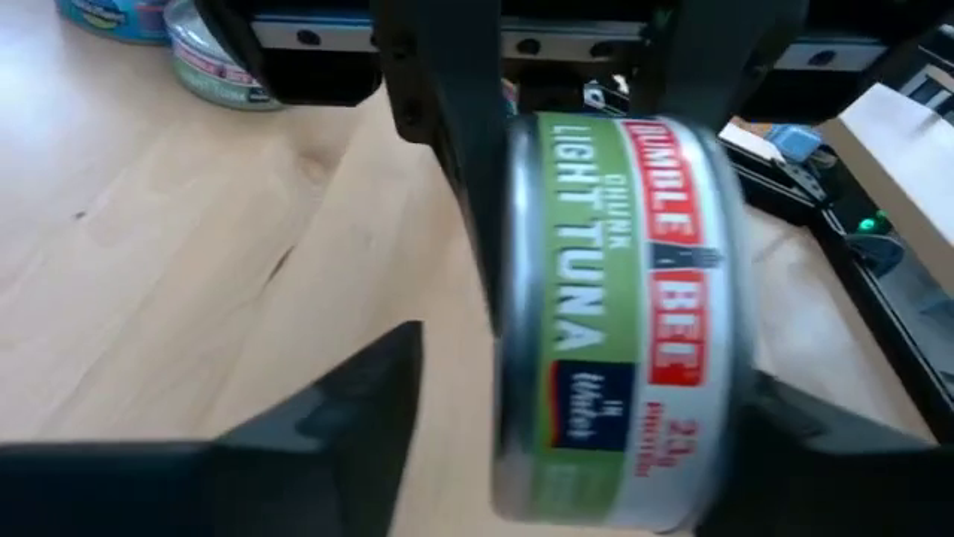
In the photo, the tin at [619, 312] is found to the right of the gripper.
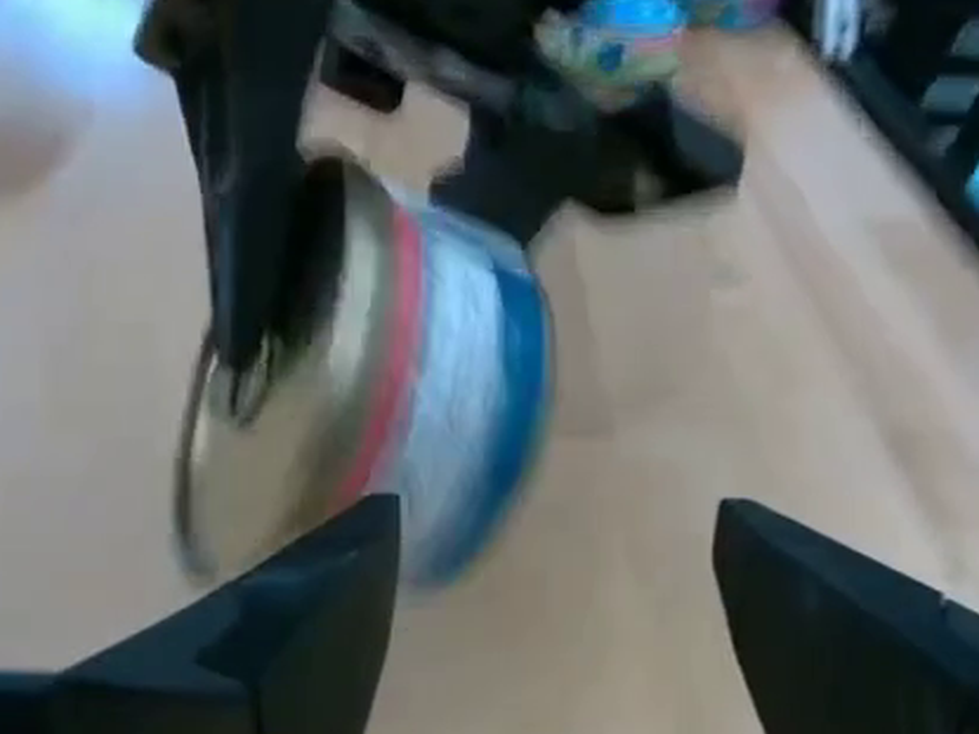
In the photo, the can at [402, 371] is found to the left of the gripper.
